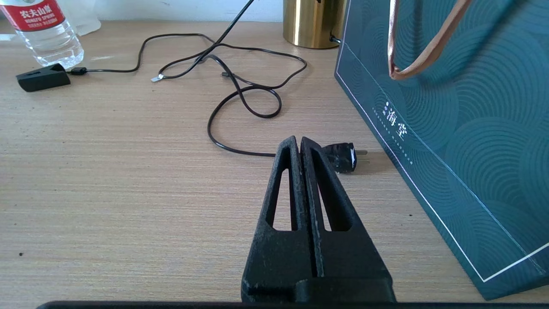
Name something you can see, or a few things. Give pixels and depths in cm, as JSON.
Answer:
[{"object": "chunky black plug", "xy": [340, 156], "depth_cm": 28.5}, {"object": "teal bag", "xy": [450, 128], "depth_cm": 21.0}]

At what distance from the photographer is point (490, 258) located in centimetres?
19.4

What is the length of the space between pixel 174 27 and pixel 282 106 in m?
0.32

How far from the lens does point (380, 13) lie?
0.27 meters

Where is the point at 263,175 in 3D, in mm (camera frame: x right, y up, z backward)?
(-12, -20, -289)

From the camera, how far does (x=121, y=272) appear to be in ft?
0.73

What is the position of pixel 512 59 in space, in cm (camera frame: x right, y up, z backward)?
(13.4, 5.5, -15.5)

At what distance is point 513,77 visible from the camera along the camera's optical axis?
15.6 centimetres

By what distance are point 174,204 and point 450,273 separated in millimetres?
247

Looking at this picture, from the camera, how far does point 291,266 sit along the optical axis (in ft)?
0.23

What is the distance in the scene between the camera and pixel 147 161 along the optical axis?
0.993 feet

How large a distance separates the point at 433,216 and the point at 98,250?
0.29m

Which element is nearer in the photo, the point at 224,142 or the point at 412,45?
the point at 412,45

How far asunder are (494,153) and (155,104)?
1.195ft

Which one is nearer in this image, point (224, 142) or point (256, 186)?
point (256, 186)

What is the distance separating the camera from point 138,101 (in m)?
0.38

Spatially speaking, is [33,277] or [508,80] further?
[33,277]

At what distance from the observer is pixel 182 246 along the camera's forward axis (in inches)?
9.35
